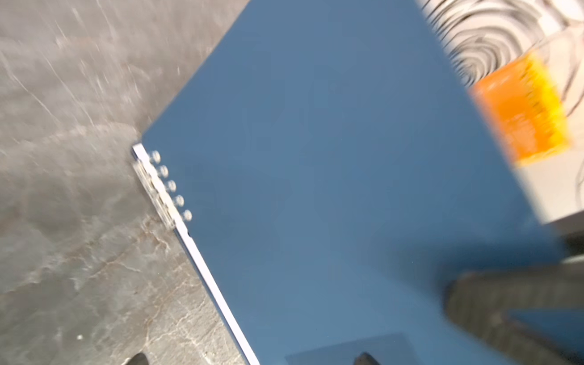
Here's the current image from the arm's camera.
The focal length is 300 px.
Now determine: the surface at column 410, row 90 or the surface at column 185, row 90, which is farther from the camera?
the surface at column 185, row 90

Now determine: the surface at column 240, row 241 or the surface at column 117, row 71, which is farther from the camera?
the surface at column 117, row 71

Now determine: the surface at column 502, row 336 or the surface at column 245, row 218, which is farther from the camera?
the surface at column 245, row 218

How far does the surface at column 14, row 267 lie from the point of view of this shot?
about 120 millimetres

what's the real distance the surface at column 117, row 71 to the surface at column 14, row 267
about 122 millimetres

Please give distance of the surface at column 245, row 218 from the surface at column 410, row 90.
about 90 millimetres

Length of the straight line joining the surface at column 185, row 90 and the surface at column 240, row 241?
about 79 millimetres

